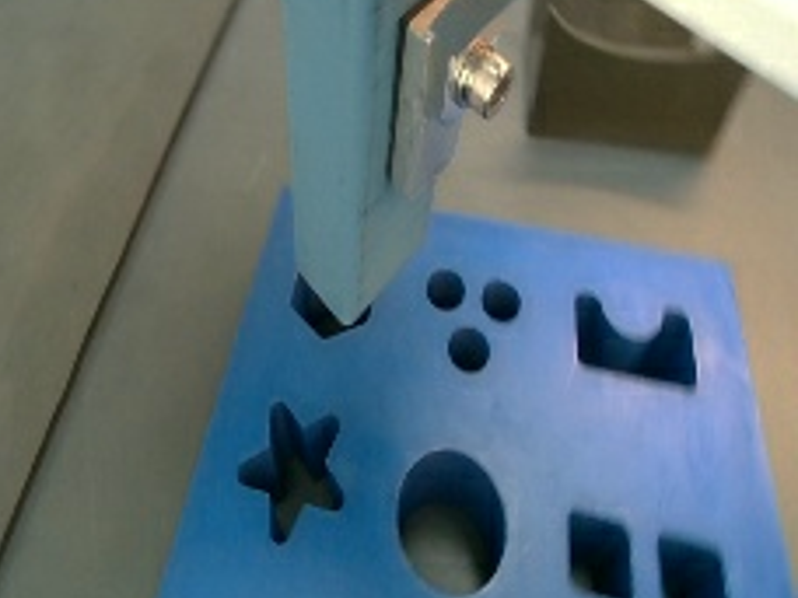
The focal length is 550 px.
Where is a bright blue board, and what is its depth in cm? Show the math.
Position in the image: (607, 445)
Opposite edges: (208, 437), (761, 437)
Span in the image = 761 - 208 = 553 px
Real span ≈ 23.1 cm
Distance = focal length × real span / span in the image = 550 × 23.1 / 553 = 23.0 cm
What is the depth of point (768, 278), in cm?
31.6
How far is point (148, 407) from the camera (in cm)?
30.4
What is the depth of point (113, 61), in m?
0.376
